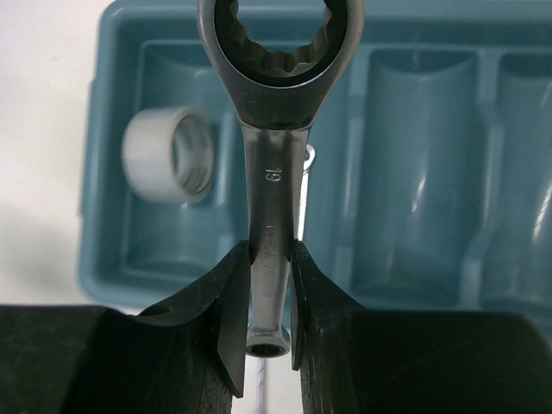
**Question:** The spot at pixel (166,253) and the spot at pixel (518,167): which is further from the camera? Reply in plain English.
**Answer:** Seen from the camera, of the spot at pixel (166,253) and the spot at pixel (518,167) the further one is the spot at pixel (166,253).

**Question:** Distance of the spot at pixel (345,252) from the lens? Reply in plain English.
**Answer:** The camera sees the spot at pixel (345,252) at a depth of 33.1 cm.

**Question:** Estimate how far from the lens the spot at pixel (525,187) is. Reply in plain English.
**Answer:** The distance between the lens and the spot at pixel (525,187) is 34.1 cm.

**Question:** Tell me the distance from the viewpoint to the spot at pixel (310,79). Reply in plain English.
**Answer:** From where the picture was taken, the spot at pixel (310,79) is about 9.2 cm away.

**Question:** Work out how far the spot at pixel (166,253) is from the spot at pixel (241,167). Reply in plain English.
**Answer:** distance from the spot at pixel (166,253) to the spot at pixel (241,167) is roughly 14.9 cm

**Question:** How far does the spot at pixel (132,47) sit from the spot at pixel (310,79)? Reply in plain English.
**Answer:** As the crow flies, the spot at pixel (310,79) to the spot at pixel (132,47) is 32.6 cm.

**Question:** Can you estimate how far the spot at pixel (525,187) is from the spot at pixel (518,167)? Reply in plain English.
**Answer:** The distance separating the spot at pixel (518,167) and the spot at pixel (525,187) is roughly 2.1 cm.

**Question:** How far back from the lens is the spot at pixel (132,47)? Reply in plain English.
**Answer:** From the viewpoint of this photo, the spot at pixel (132,47) is 34.5 cm away.

